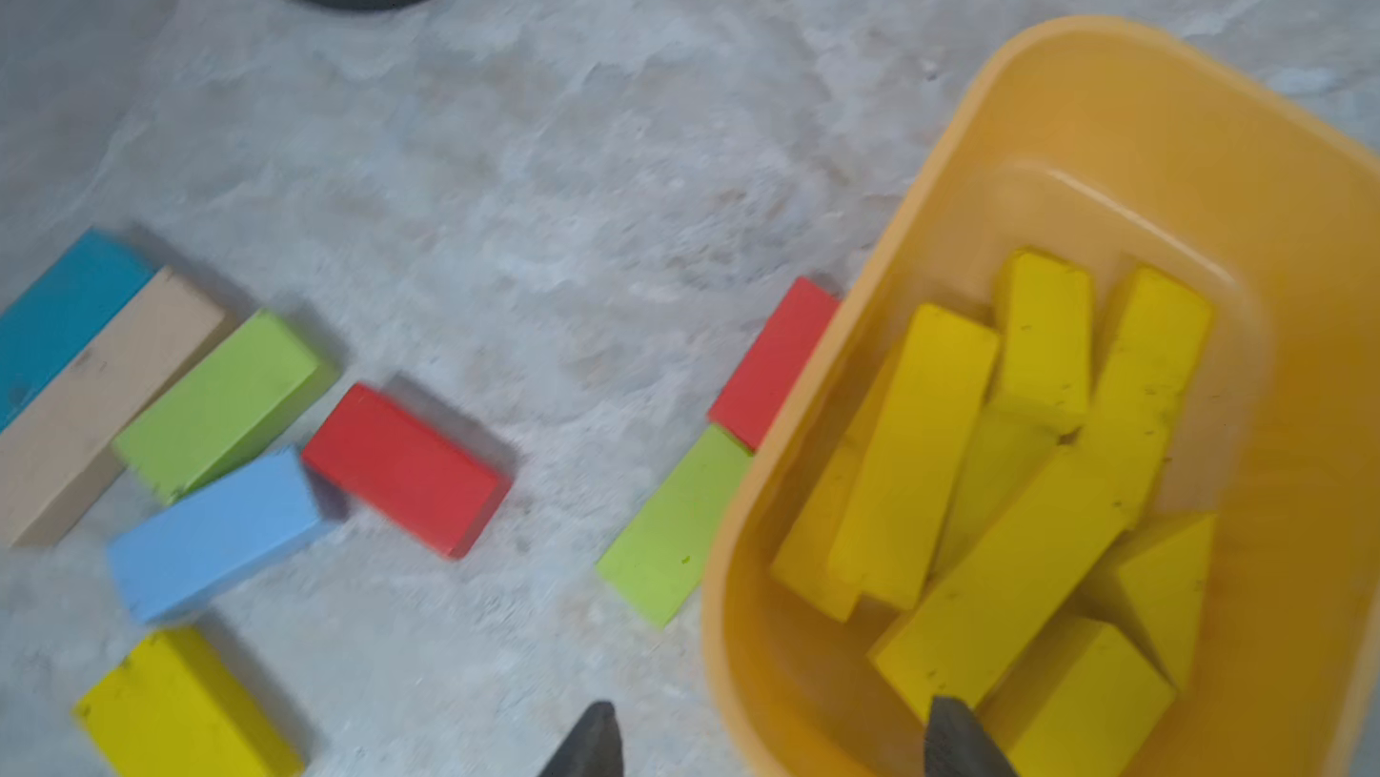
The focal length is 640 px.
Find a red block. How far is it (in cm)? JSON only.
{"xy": [372, 452], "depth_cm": 21.6}
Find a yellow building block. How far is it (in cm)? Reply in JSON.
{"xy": [174, 722], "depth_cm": 19.4}
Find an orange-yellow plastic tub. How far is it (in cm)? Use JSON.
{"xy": [1115, 153], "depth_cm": 25.1}
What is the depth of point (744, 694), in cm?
16.7
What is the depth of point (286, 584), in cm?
21.8
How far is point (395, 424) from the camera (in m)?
0.22
